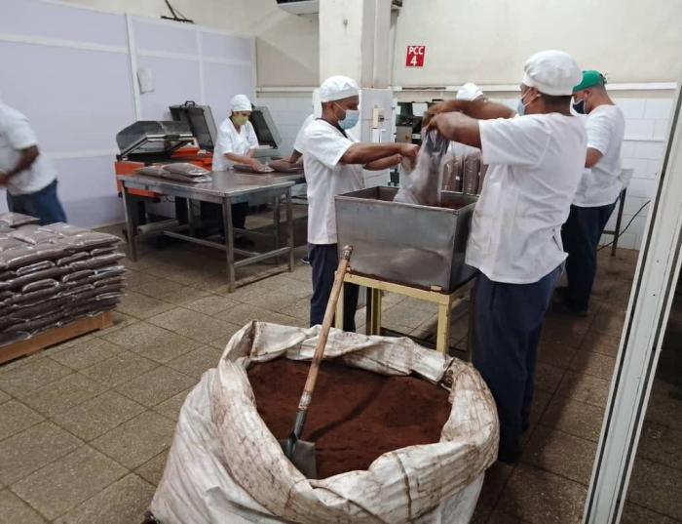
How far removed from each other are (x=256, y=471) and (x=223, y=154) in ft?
12.9

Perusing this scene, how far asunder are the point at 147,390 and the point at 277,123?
205 inches

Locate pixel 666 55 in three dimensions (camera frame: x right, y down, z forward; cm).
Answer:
(289, -183, 438)

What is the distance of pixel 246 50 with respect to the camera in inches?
265

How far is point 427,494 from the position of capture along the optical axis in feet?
3.95

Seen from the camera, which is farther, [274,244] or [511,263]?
[274,244]

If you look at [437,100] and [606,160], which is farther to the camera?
[437,100]

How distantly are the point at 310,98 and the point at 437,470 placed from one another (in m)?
6.07

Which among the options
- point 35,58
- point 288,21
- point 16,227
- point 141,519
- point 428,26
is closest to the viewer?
point 141,519

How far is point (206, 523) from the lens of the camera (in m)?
1.31

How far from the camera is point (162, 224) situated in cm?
482

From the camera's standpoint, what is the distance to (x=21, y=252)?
2.63 metres

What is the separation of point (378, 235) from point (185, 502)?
1.11 metres

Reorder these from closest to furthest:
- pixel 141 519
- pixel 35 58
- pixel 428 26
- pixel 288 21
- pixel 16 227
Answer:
pixel 141 519, pixel 16 227, pixel 35 58, pixel 428 26, pixel 288 21

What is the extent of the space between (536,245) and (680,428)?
932 mm

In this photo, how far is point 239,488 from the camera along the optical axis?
4.14 ft

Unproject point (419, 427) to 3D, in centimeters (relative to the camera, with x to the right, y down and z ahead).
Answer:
(23, 49, 145)

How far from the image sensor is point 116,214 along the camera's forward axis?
223 inches

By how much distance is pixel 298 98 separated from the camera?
21.9ft

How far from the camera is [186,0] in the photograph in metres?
6.20

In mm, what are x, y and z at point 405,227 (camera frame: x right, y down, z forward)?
(240, -126, 1824)

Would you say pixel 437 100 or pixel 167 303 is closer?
pixel 167 303

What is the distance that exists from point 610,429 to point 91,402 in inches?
84.4
